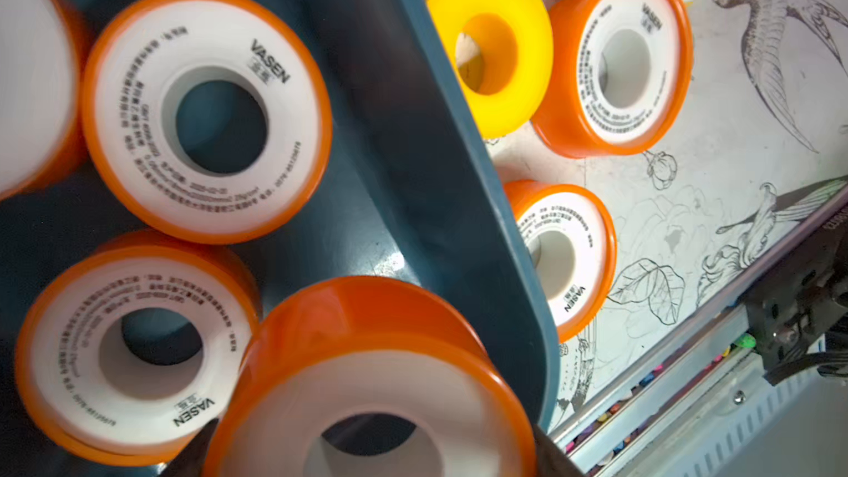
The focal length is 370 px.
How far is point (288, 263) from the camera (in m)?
0.153
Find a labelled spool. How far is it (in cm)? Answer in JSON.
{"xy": [614, 97], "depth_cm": 17.9}
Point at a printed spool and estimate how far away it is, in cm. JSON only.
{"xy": [122, 409], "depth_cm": 12.0}
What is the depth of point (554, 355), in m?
0.121
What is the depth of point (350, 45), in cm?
11.8
